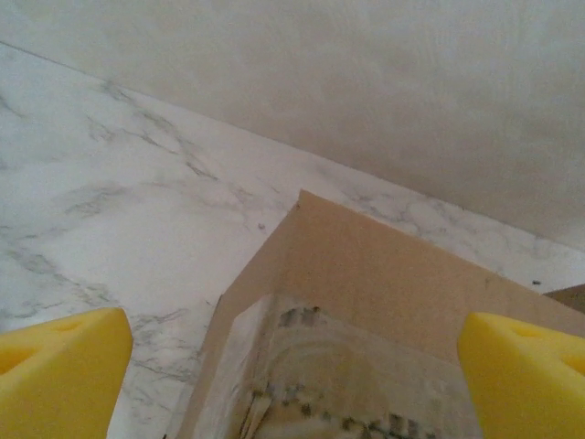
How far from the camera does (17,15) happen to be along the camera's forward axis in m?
0.26

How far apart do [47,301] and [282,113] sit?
0.725 feet

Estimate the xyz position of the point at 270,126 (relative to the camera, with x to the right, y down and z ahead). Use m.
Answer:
(-0.019, -0.082, 0.323)

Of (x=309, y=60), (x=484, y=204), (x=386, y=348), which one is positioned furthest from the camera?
(x=484, y=204)

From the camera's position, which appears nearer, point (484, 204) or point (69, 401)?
point (69, 401)

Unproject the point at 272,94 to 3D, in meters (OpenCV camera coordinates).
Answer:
(-0.015, -0.100, 0.289)

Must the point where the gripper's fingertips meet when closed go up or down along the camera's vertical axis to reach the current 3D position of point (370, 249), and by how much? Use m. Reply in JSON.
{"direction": "up", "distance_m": 0.019}

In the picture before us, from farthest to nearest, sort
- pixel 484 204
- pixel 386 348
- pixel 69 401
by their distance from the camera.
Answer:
1. pixel 484 204
2. pixel 386 348
3. pixel 69 401

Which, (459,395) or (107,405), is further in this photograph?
(459,395)

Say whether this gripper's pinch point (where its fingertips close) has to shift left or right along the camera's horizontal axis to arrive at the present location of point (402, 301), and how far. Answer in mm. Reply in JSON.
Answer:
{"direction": "right", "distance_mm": 36}

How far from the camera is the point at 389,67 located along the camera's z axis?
24.9cm

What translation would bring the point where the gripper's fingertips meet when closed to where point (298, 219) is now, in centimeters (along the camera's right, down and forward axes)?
(0.1, -2.9, 2.5)

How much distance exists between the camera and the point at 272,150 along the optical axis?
1.094ft

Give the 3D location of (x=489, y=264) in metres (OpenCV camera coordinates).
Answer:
(0.206, 0.049, 0.370)

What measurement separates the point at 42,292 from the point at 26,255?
2.7cm

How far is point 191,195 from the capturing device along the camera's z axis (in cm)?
28.9

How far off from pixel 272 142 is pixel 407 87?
13.0 cm

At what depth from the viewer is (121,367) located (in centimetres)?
9.1

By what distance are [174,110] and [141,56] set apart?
0.05m

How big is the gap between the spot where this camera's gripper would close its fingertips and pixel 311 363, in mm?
13

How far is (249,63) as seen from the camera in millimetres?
265

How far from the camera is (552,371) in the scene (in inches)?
2.50

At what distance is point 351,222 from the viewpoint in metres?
0.13

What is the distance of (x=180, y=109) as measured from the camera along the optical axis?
1.042 feet

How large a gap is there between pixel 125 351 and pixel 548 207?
0.41 meters

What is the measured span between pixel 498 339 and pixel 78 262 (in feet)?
0.82

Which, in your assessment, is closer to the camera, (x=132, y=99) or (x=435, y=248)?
(x=435, y=248)
